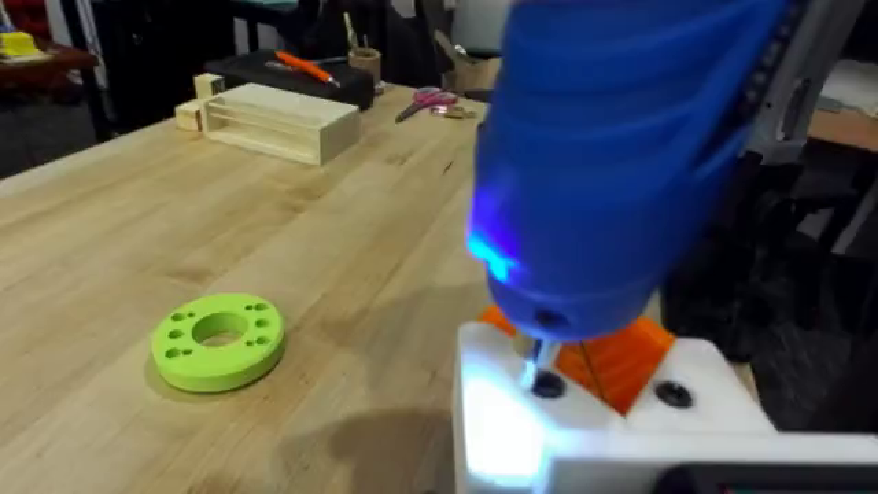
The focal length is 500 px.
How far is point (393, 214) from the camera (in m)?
0.567
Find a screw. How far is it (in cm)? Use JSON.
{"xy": [545, 387], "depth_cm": 11.7}
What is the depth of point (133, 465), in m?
0.289
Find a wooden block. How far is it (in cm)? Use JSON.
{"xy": [281, 122], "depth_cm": 66.2}
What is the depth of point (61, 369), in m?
0.341
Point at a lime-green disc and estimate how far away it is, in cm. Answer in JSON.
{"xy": [217, 340], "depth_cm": 37.2}
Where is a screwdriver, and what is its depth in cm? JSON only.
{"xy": [602, 163], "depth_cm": 7.5}
